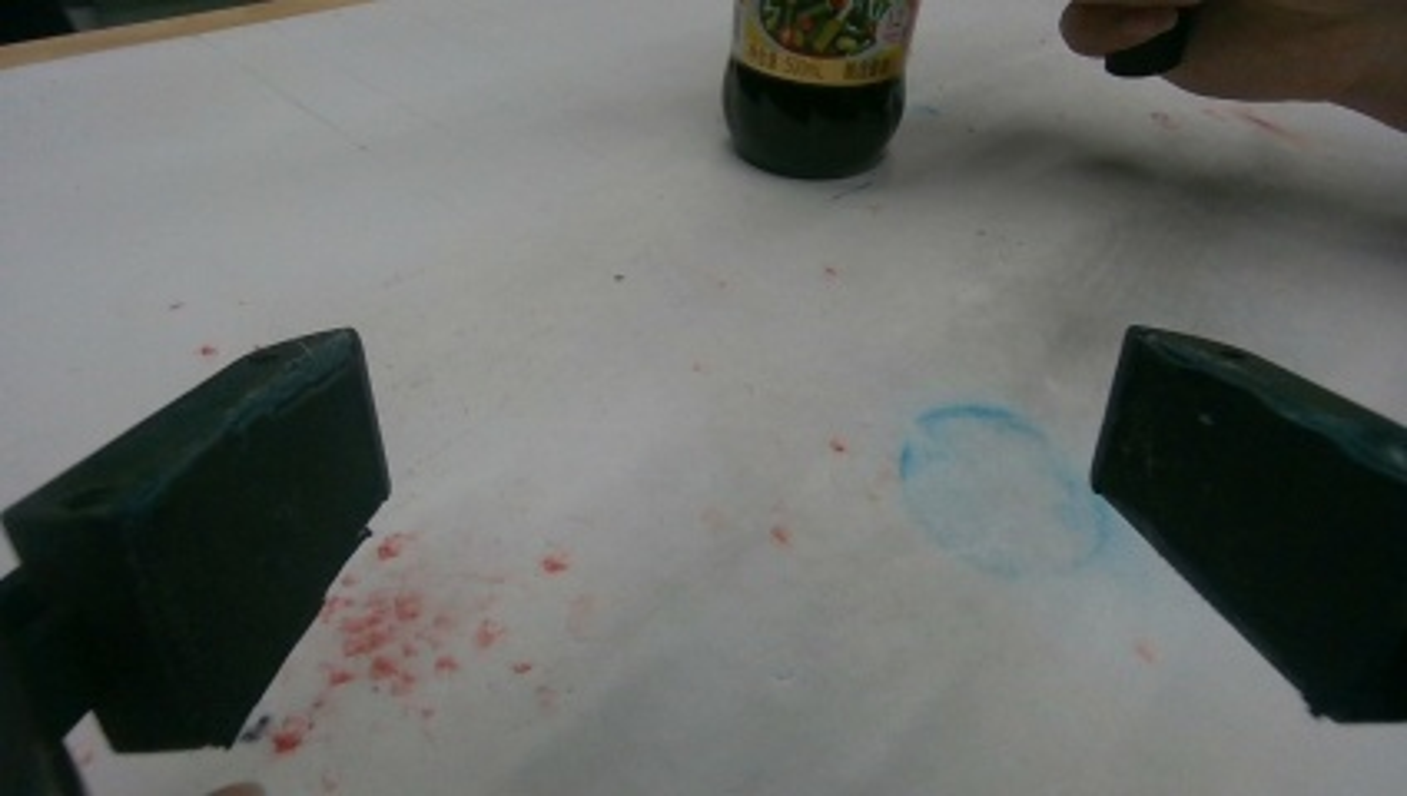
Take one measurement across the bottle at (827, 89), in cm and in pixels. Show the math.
True size ≈ 7.6 cm
Edges: (725, 89), (904, 89)
Apparent size = 904 − 725 = 179 px
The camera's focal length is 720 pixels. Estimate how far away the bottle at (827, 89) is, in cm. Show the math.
Depth = focal length × true size / apparent size = 720 × 7.6 / 179 = 30.6 cm
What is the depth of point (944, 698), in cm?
16.7
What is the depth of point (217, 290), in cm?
22.7
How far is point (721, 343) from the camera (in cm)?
24.3
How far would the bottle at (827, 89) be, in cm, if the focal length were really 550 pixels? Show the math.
Depth = focal length × true size / apparent size = 550 × 7.6 / 179 = 23.4 cm
